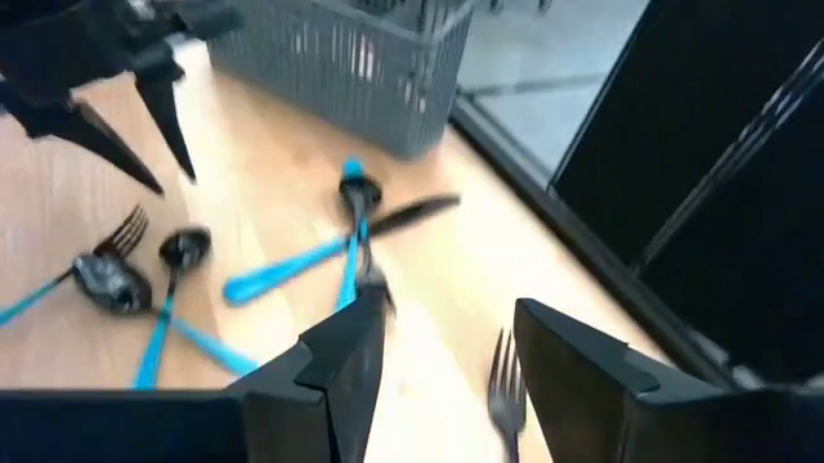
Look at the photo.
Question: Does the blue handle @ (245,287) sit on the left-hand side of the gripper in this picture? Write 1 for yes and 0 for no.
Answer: 1

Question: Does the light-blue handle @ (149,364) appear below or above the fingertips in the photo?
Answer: In the photo, the light-blue handle @ (149,364) is below the fingertips.

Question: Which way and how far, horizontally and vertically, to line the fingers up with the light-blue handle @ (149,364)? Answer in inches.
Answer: Jog 6.9 inches left and 4.3 inches down.

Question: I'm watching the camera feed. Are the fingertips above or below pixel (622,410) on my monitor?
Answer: In the picture, the fingertips are above pixel (622,410).

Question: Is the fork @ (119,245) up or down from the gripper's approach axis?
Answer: The gripper should go down.

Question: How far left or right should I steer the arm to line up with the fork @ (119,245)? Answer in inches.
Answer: Something like 9.3 inches left.

